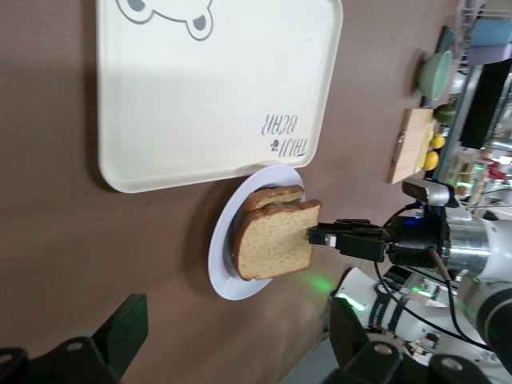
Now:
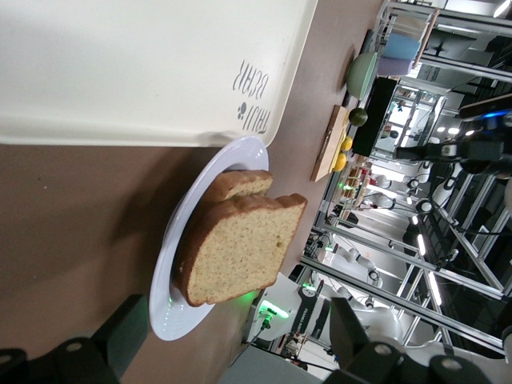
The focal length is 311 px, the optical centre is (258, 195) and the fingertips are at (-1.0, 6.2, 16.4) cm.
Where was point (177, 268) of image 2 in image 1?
[231, 254]
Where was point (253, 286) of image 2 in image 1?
[289, 269]
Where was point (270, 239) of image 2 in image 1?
[294, 233]
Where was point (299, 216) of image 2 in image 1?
[317, 215]
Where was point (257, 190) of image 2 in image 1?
[288, 200]
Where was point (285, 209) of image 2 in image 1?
[302, 210]
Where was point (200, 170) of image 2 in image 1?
[233, 192]
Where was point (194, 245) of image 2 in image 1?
[238, 238]
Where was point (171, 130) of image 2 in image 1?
[215, 170]
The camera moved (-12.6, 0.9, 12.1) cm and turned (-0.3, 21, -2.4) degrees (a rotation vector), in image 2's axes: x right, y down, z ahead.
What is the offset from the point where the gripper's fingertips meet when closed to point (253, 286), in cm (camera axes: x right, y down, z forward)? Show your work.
Match in image 1: (289, 269)
Lens distortion: small
With the camera's turn undone = (289, 269) rotated by (0.3, -21, 2.4) degrees = (170, 269)
Disparity in x = 170 - 253 = -83 px
Pixels from centre = 170 - 258 = -88 px
Depth = (focal length × move right - pixels from centre × move ahead) / disparity = (311 × (-12.6) - (-88) × 12.1) / (-83) = (-3918.6 - (-1064.8)) / (-83) = -2853.8 / (-83) = 34.4 cm
Right of the camera = (x - centre x) × depth / focal length = (253 - 258) × 34.4 / 311 = -0.6 cm
Down from the camera = (y - centre y) × depth / focal length = (286 - 195) × 34.4 / 311 = 10.1 cm
Offset = (right, down, depth) - fingertips = (-0.6, 10.1, 34.4) - (-1.0, 6.2, 16.4) = (0.4, 3.9, 18.0) cm
Between the fingers? no
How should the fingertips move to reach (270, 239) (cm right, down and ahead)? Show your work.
Match in image 1: (294, 233)
Lens distortion: small
With the camera's turn undone = (294, 233) rotated by (0.3, -21, 2.4) degrees = (177, 231)
Disparity in x = 177 - 270 = -93 px
Pixels from centre = 177 - 258 = -81 px
Depth = (focal length × move right - pixels from centre × move ahead) / disparity = (311 × (-12.6) - (-81) × 12.1) / (-93) = (-3918.6 - (-980.1)) / (-93) = -2938.5 / (-93) = 31.6 cm
Right of the camera = (x - centre x) × depth / focal length = (270 - 258) × 31.6 / 311 = 1.2 cm
Down from the camera = (y - centre y) × depth / focal length = (239 - 195) × 31.6 / 311 = 4.5 cm
Offset = (right, down, depth) - fingertips = (1.2, 4.5, 31.6) - (-1.0, 6.2, 16.4) = (2.2, -1.7, 15.2) cm
Between the fingers? no
